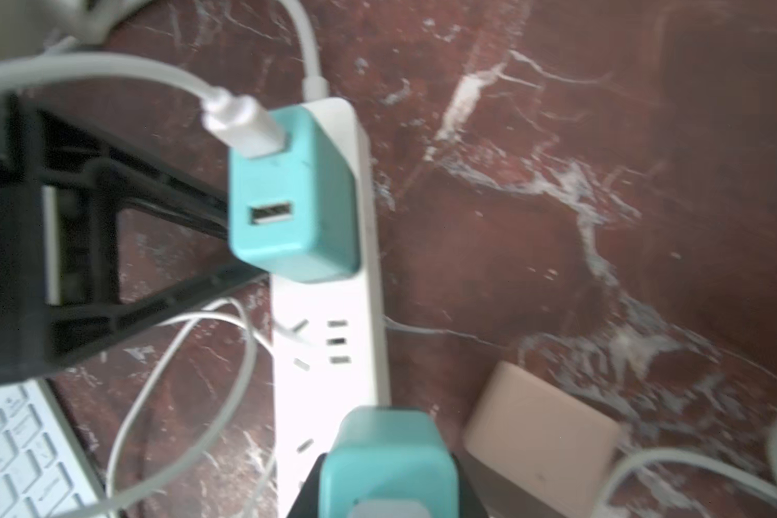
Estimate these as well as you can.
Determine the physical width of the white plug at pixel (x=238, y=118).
My estimate is 13 millimeters.
